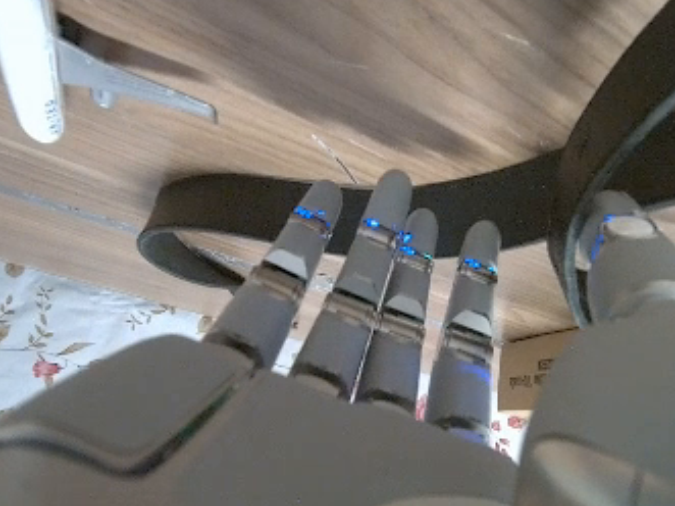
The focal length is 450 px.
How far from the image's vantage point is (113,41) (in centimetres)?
19.5

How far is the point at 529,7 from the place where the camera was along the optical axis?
0.430 ft

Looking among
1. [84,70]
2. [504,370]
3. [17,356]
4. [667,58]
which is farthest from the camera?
[17,356]

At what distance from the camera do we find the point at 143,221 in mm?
361

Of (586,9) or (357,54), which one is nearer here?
(586,9)

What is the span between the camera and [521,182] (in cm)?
18.9

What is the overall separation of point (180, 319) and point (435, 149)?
0.522 m

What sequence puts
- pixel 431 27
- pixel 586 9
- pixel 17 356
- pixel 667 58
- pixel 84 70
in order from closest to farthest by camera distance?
pixel 667 58, pixel 586 9, pixel 431 27, pixel 84 70, pixel 17 356

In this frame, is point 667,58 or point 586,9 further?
point 586,9

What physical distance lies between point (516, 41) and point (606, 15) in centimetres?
2.6

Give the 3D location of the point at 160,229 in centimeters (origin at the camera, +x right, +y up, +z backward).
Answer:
(-9.6, 1.0, -27.6)

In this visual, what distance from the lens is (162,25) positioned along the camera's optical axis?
0.181 metres

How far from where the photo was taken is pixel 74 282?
24.45 inches

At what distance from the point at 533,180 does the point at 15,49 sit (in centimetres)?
19.2

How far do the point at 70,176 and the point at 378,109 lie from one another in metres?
0.224

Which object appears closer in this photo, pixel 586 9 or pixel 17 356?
pixel 586 9

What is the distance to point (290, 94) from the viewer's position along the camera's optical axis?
0.639 feet

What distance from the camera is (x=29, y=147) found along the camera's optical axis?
0.296m

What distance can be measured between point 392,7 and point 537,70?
1.99 inches

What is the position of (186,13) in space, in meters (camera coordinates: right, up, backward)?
(-0.049, 0.074, -0.172)

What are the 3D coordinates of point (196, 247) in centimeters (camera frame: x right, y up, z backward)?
(-10.9, 0.1, -38.9)

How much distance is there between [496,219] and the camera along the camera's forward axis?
0.193 metres

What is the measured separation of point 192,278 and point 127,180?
0.101m
